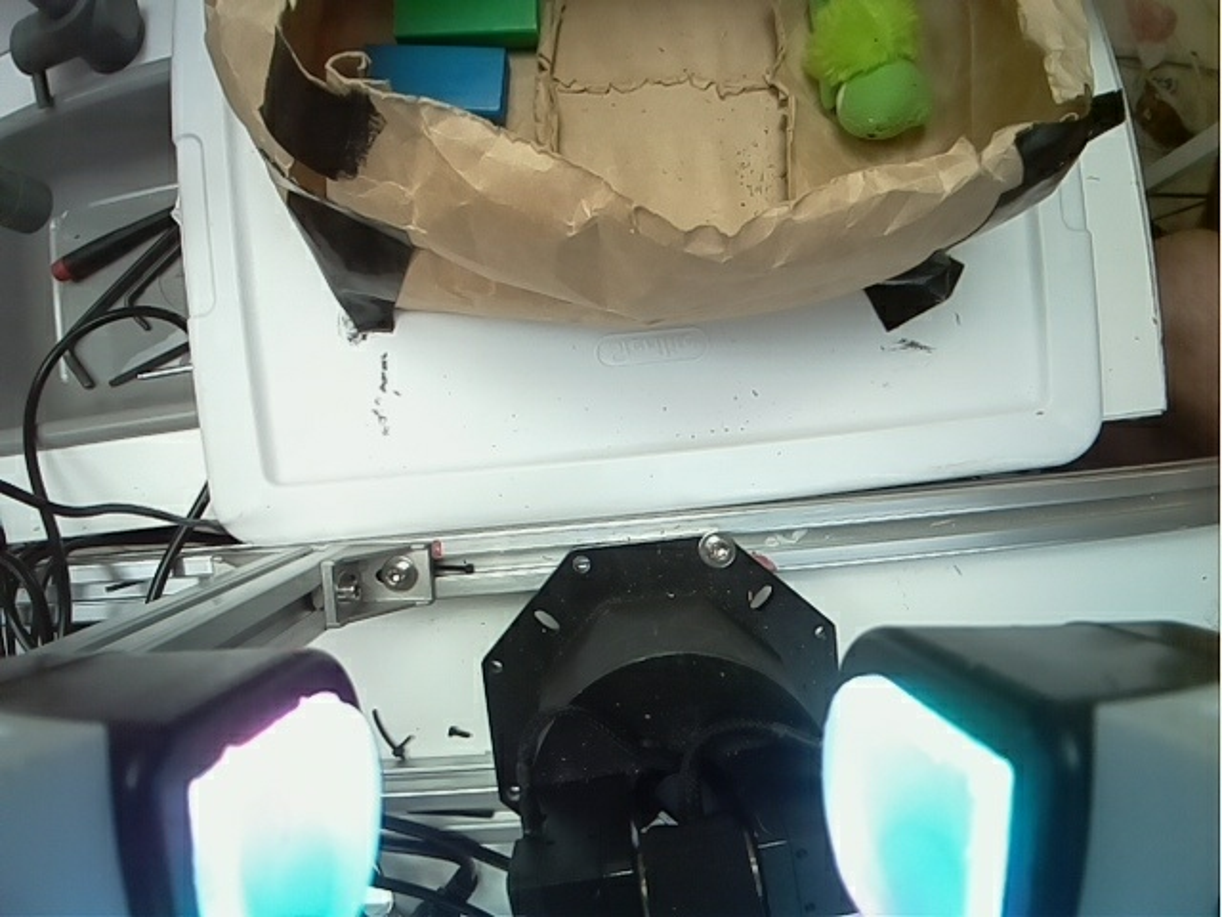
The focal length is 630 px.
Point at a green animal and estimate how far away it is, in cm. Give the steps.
Location: (863, 48)
Endpoints: (804, 69), (921, 69)
Span in pixels = 921 - 804 = 117 px
Real span ≈ 5.3 cm
Distance from the camera = focal length · real span / span in pixels = 630 · 5.3 / 117 = 28.5 cm
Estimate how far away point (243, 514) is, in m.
0.305
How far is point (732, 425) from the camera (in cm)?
30.5
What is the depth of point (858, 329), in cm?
30.6
